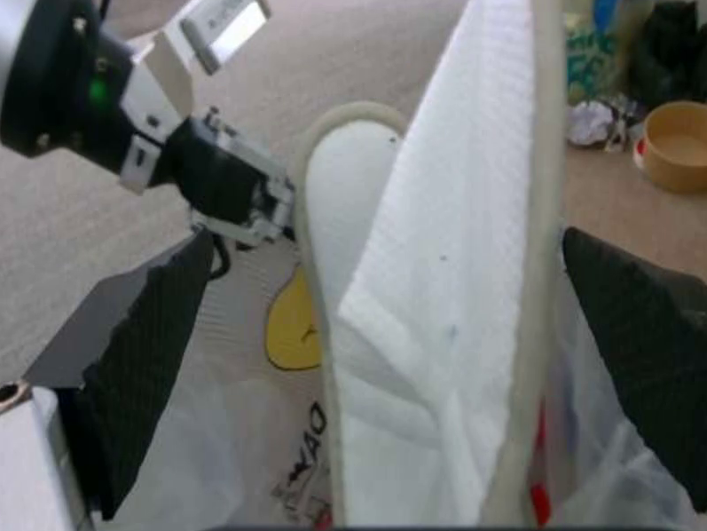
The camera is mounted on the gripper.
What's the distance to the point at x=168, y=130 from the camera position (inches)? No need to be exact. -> Roughly 8 inches from the viewpoint.
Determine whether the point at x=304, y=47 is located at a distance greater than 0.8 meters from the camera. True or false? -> True
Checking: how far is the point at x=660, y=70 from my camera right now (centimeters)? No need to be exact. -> I'd estimate 86 centimeters.
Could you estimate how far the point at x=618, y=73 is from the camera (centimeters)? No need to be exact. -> Approximately 95 centimeters.
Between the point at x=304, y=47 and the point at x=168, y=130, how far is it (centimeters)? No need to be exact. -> Best guess: 164 centimeters.
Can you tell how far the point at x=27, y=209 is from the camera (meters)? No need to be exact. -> 1.27 meters.
